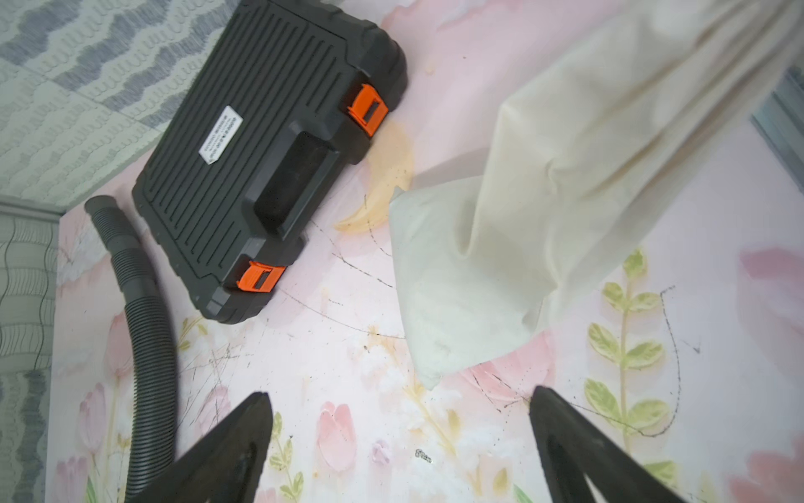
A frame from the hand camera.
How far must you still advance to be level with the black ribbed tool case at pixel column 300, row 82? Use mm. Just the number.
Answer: 303
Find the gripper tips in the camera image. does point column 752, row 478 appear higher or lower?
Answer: lower
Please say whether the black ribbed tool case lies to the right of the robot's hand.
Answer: no
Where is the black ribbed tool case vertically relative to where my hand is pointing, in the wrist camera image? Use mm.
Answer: 99 up
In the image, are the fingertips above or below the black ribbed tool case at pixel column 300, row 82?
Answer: below
